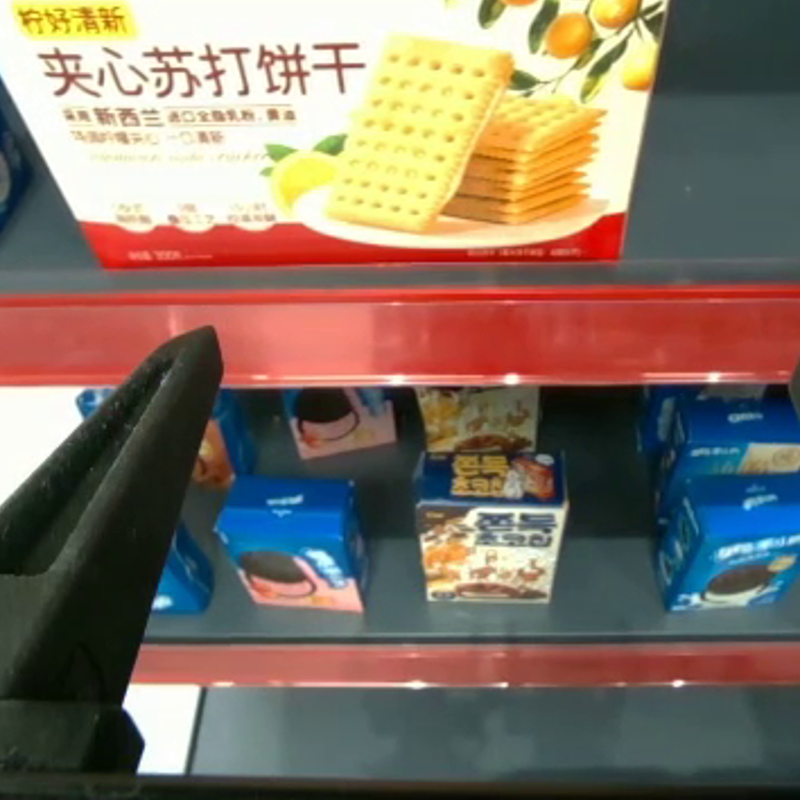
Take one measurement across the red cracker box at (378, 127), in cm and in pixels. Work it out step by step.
Real span ≈ 20.2 cm
Opposite edges: (30, 127), (642, 127)
Span in pixels = 642 - 30 = 612 px
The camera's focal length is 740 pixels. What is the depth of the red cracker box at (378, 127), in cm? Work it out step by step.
Depth = focal length * real span / span in pixels = 740 * 20.2 / 612 = 24.4 cm
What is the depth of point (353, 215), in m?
0.272
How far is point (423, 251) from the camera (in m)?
0.285
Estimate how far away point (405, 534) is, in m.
0.670
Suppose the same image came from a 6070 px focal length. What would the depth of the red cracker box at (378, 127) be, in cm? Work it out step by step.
Depth = focal length * real span / span in pixels = 6070 * 20.2 / 612 = 200.3 cm
